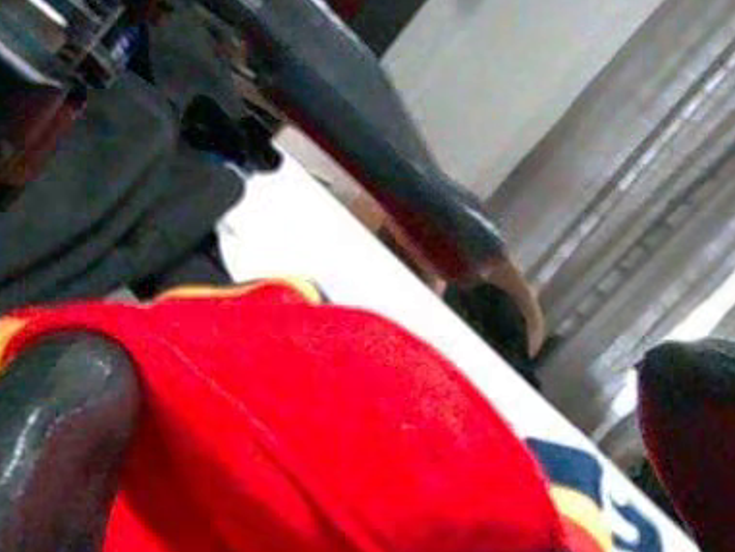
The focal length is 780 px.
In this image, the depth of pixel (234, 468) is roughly 10.2 centimeters.
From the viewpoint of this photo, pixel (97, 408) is 8.0 centimeters away.
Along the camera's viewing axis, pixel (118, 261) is 30.8 centimeters out.
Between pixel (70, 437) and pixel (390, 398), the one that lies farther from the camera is pixel (390, 398).
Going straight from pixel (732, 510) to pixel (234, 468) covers 6.0 centimeters.
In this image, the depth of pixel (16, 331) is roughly 9.5 centimeters.
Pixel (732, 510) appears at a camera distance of 8.7 centimeters.
